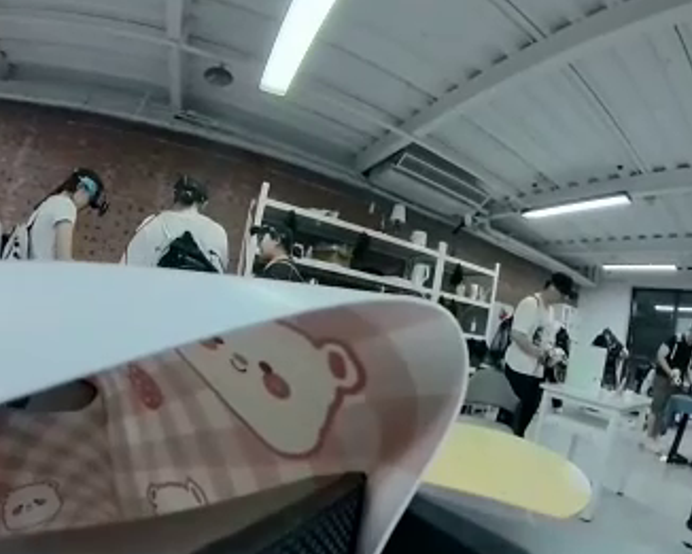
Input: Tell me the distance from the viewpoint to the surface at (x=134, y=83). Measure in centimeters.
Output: Approximately 262.0 cm.
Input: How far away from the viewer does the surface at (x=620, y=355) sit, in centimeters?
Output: It's about 387.5 cm away.
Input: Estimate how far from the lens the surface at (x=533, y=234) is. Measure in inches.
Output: I'd estimate 193.9 in.
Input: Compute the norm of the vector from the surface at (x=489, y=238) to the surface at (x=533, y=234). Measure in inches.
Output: Roughly 44.6 in.
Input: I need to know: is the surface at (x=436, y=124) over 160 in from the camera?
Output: nope
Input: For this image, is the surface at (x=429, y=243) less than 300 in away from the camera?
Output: yep
